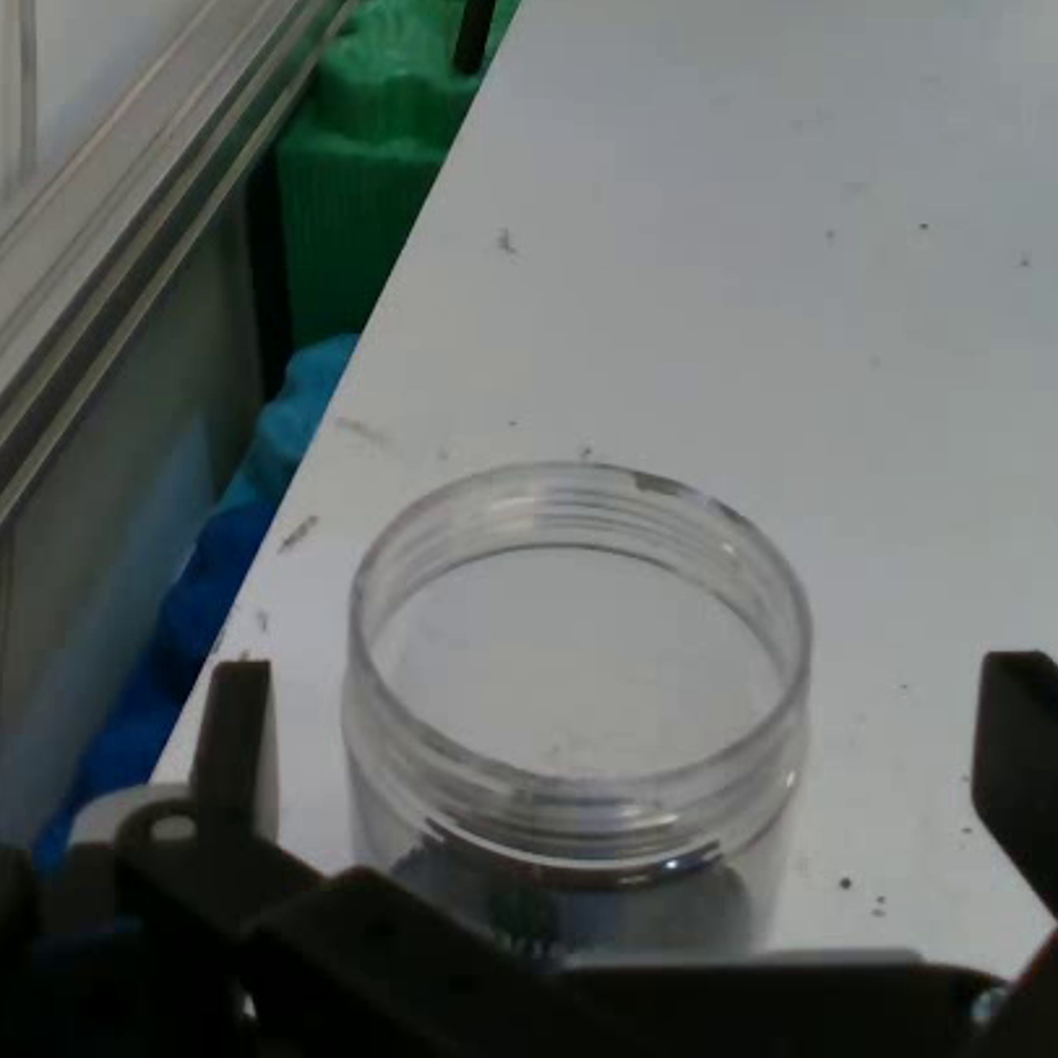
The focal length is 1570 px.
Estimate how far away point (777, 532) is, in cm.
48.0
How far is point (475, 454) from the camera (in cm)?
51.8
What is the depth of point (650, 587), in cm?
22.7
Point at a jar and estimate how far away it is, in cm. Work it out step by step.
Location: (579, 796)
Opposite edges: (345, 706), (803, 723)
Size in pixels = √((803 - 345)² + (723 - 706)²) = 458 px
Actual size ≈ 5.9 cm
Distance from the camera = focal length × actual size / size in pixels = 1570 × 5.9 / 458 = 20.2 cm
